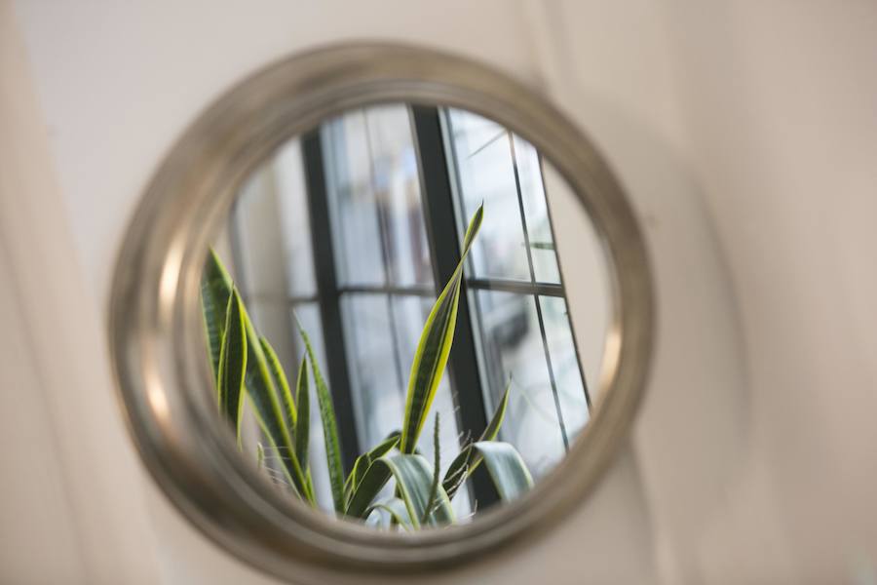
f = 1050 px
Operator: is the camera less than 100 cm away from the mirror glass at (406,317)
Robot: Yes
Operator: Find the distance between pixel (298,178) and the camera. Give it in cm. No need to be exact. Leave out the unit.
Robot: 70
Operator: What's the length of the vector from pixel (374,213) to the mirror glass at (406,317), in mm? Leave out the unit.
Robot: 77
